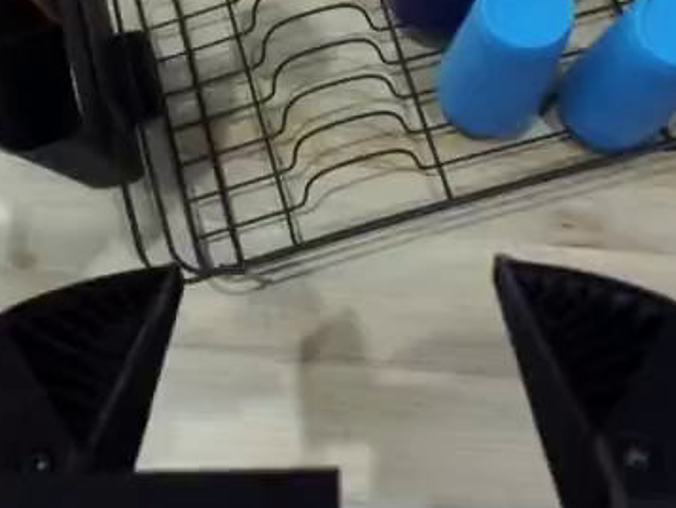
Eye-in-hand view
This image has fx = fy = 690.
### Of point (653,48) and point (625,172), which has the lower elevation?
point (625,172)

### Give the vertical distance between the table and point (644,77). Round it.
11 centimeters

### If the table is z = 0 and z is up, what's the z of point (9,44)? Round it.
11 centimeters

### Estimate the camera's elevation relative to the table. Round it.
47 centimeters

